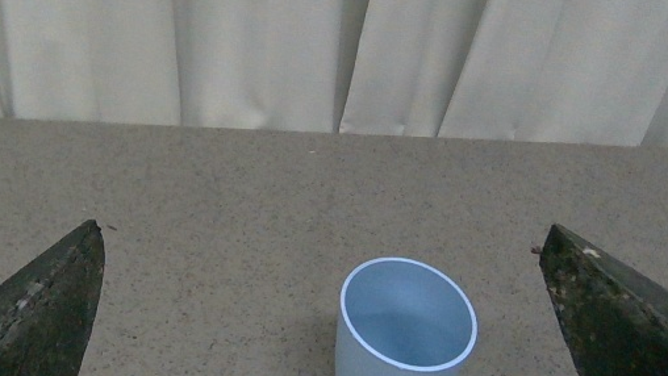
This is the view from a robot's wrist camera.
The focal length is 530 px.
The blue cup at (403, 346) — how far ahead of the fingertips along the approach axis? I need it in mm. A rough figure will do.
Answer: Around 164 mm.
Please give the horizontal and the vertical move that line up the jaws with the blue cup at (403, 346). I need it in mm. A rough figure will do.
Answer: Right by 82 mm, then down by 235 mm.
